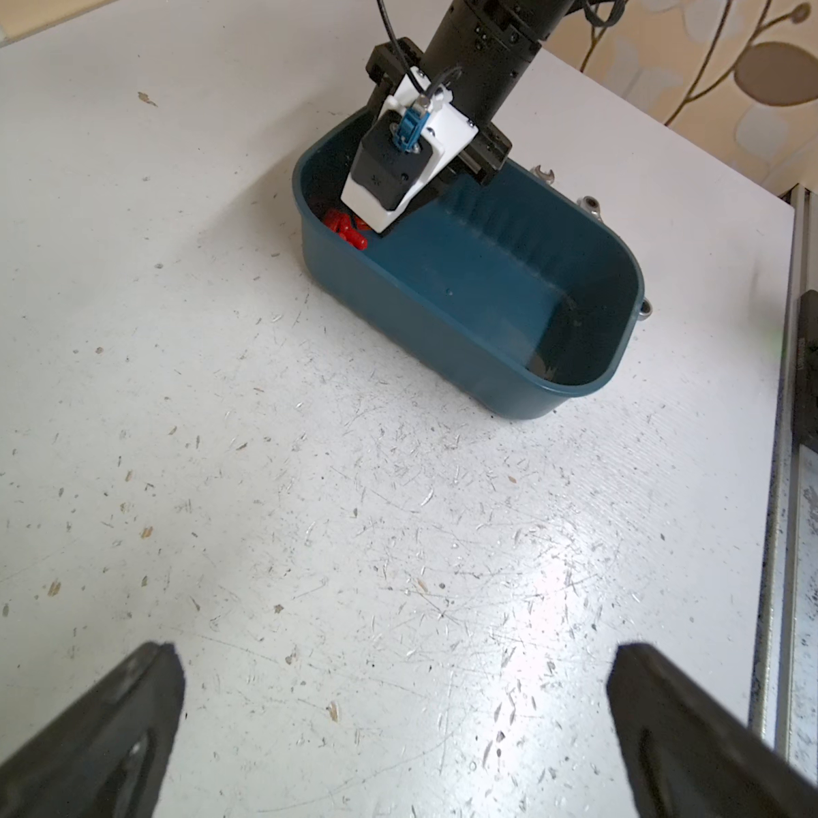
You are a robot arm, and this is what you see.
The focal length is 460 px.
<question>The teal storage box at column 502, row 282 — how far ahead of the fingertips along the approach axis (mm)? Format: JSON</question>
<answer>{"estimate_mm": 326}</answer>
<question>So is the teal storage box left of the fingers, or right of them? Format: JSON</question>
<answer>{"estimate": "right"}</answer>
